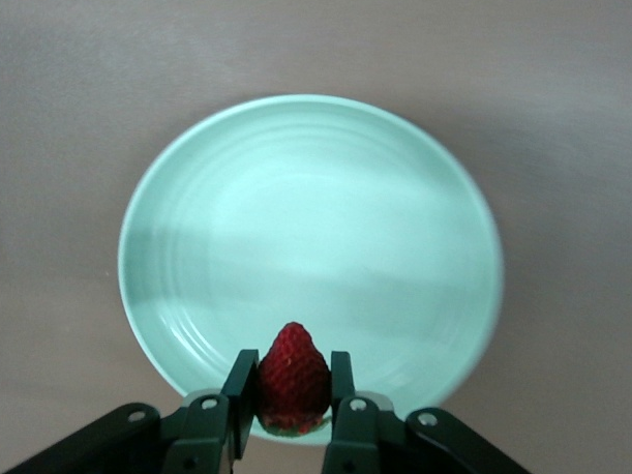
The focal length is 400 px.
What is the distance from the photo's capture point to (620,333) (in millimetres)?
237

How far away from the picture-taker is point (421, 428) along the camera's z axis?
0.346 ft

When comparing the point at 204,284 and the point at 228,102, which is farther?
the point at 204,284

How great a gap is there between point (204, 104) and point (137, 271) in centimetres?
9.6

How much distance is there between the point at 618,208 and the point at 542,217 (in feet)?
0.130

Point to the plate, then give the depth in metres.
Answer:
(294, 221), 0.219 metres

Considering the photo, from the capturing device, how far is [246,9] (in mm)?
190

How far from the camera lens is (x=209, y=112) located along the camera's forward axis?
0.206 metres

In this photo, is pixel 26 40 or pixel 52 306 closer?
pixel 26 40

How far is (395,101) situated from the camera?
0.201 meters

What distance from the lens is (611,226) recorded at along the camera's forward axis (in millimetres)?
216

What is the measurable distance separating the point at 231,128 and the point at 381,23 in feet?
0.287

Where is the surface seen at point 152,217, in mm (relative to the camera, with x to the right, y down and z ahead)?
(-85, -10, 209)

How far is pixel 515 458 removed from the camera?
10.67 inches

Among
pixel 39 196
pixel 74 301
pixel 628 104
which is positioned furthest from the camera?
pixel 74 301

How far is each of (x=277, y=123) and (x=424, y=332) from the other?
14.2cm

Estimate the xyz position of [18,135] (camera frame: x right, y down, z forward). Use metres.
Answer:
(-0.160, -0.055, 0.215)

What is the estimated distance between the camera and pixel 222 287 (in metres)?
0.233
